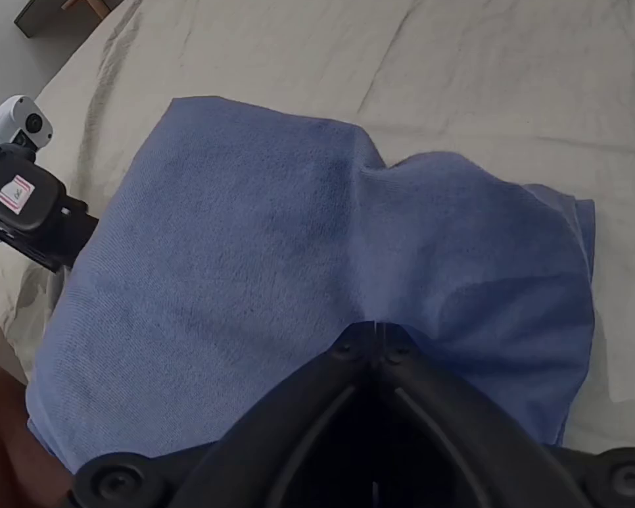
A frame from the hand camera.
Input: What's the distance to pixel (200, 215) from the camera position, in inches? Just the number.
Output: 5.4
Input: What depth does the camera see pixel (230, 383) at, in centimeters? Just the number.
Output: 12.3
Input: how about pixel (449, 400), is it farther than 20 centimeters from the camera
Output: no
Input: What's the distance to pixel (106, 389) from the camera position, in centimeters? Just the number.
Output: 12.8
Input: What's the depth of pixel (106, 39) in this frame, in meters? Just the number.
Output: 0.571
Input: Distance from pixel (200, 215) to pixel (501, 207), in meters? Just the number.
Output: 0.104
